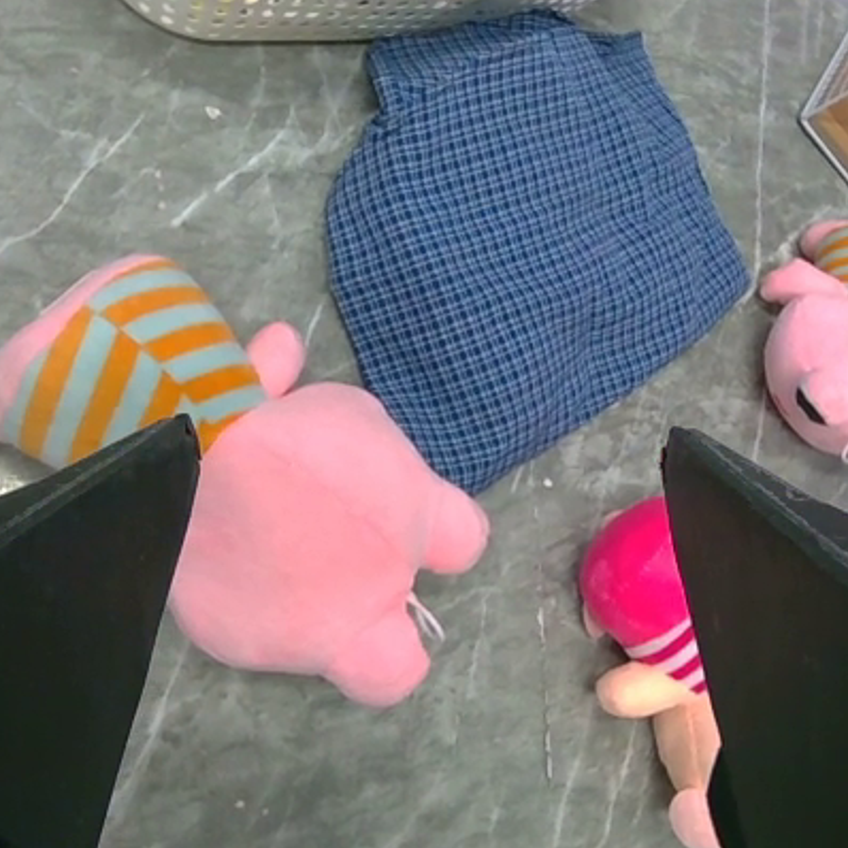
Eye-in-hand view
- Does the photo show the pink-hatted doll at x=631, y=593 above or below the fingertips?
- Below.
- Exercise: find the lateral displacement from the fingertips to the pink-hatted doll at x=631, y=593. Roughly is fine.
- Right by 3 in.
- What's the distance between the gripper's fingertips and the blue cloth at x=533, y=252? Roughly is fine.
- 11 in.
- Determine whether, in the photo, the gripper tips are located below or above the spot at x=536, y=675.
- Above.
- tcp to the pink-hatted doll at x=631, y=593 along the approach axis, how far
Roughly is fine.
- 3 in.
